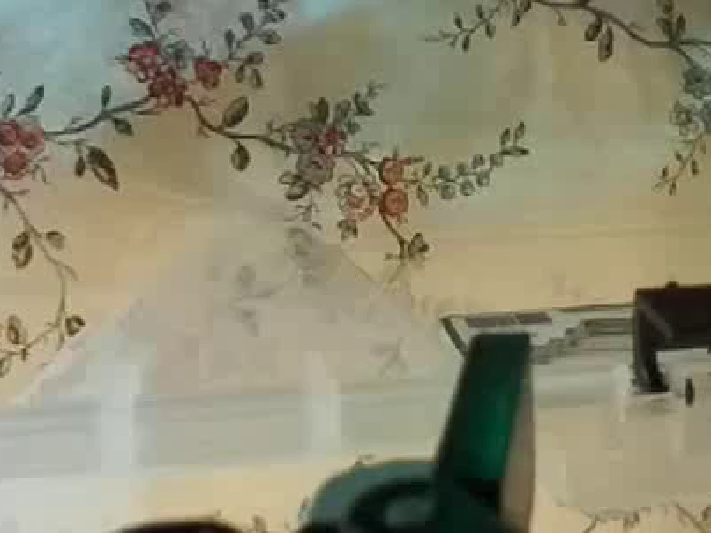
Quick check: how far is the surface at <237, 225> from the surface at <4, 15>?
98 millimetres

Taking depth into account, what's the distance between the surface at <627, 173> and the surface at <595, 32>?
54 millimetres

Estimate the camera's range to the surface at <4, 15>.
446 millimetres

i need the depth for the surface at <104, 272>
465 millimetres

